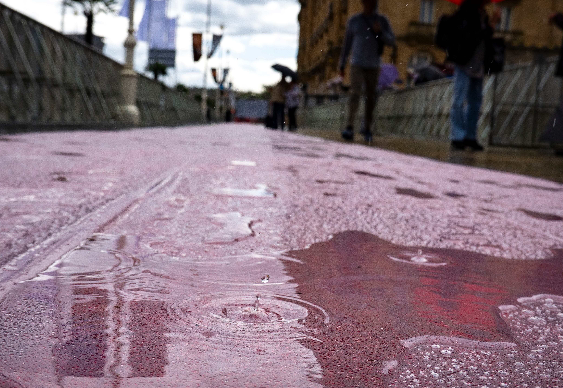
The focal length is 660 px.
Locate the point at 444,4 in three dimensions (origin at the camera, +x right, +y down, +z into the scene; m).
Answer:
(4.41, -5.13, 17.85)

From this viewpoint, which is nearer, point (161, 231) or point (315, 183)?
point (161, 231)

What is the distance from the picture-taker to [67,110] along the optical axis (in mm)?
11607

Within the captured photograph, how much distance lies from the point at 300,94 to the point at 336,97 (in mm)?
10075

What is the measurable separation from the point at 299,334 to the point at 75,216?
3.63 feet

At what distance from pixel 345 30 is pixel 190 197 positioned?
659 cm

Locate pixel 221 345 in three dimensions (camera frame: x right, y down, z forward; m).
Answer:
(-0.07, 0.19, 0.81)

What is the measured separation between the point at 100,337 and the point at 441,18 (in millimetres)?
6509

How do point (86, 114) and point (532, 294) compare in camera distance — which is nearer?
point (532, 294)

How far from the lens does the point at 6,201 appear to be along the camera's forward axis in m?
2.04

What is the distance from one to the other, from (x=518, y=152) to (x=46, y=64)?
23.9ft

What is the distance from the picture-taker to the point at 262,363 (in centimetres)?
77

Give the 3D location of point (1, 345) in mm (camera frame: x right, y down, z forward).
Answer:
(-332, 180, 776)

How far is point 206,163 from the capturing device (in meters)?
4.10

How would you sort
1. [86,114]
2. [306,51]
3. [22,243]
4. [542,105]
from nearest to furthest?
1. [22,243]
2. [306,51]
3. [542,105]
4. [86,114]

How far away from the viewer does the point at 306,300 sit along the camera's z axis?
1061 millimetres

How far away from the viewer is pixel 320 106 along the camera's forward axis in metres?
32.0

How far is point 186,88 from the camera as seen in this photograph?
39.9 m

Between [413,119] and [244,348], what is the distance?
14747mm

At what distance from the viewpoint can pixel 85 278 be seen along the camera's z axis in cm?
111

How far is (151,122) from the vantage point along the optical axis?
21.6 m

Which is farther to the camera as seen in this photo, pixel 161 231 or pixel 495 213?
pixel 495 213

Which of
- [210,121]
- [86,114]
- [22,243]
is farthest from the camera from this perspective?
[210,121]
